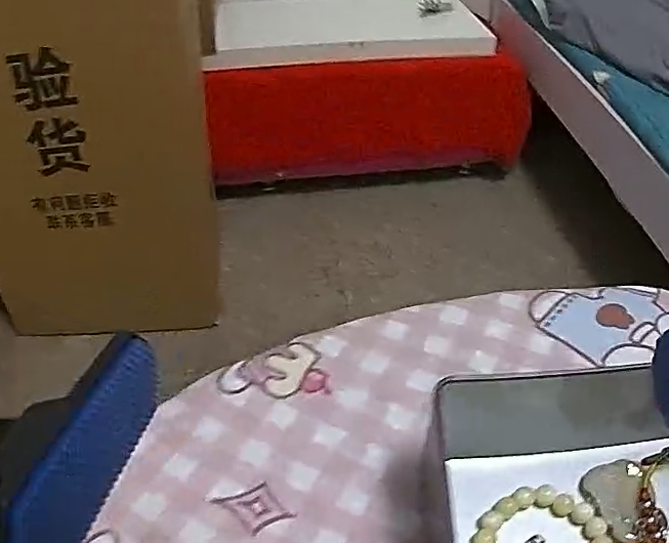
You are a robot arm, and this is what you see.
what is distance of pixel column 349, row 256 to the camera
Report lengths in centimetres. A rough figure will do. 142 cm
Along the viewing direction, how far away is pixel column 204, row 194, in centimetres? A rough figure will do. 107 cm
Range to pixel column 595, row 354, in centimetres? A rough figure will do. 31 cm
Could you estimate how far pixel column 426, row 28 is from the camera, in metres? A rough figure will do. 1.39 m
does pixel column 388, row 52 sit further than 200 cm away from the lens nope
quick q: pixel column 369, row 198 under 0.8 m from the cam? nope
